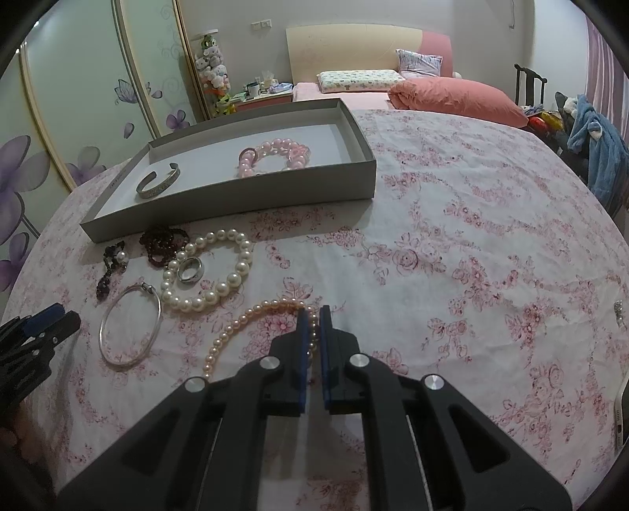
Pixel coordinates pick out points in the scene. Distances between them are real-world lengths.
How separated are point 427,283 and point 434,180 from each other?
11.9 centimetres

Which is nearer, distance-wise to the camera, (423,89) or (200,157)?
(200,157)

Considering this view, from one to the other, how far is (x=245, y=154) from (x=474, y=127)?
366mm

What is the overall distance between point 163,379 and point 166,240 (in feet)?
0.381

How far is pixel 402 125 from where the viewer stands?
0.290 metres

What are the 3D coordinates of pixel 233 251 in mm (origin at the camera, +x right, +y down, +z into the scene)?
(-58, -4, 170)

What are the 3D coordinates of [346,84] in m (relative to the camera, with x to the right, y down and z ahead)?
(0.236, -1.214, 1.382)

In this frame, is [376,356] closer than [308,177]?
Yes

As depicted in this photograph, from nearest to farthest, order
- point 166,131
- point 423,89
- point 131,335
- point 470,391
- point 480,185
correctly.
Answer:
point 470,391 < point 131,335 < point 480,185 < point 423,89 < point 166,131

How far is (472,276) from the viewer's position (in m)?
0.132

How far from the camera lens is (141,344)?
0.413 ft

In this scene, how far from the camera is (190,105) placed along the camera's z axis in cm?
159.0

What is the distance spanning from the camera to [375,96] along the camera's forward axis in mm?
1314

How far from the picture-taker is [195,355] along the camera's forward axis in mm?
121

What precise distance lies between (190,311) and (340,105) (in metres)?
0.316

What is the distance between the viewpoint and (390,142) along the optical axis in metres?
0.255

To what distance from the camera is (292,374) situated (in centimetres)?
7.3

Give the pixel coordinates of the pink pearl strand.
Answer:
[252, 318]
